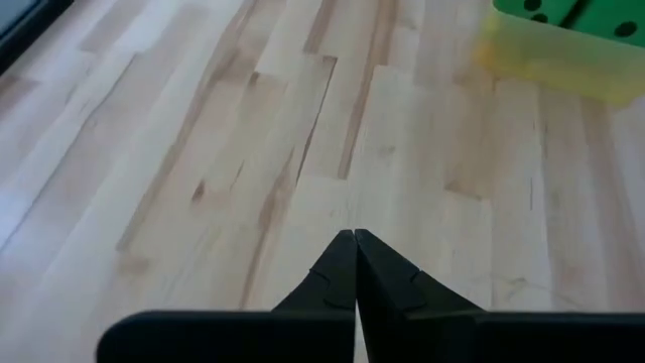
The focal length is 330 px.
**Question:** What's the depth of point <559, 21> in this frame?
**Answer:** 362 mm

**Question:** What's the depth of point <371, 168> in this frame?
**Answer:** 307 mm

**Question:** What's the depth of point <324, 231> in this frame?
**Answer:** 279 mm

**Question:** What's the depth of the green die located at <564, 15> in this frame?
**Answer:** 357 mm

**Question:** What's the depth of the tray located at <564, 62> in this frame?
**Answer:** 325 mm

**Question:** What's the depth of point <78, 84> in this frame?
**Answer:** 358 mm

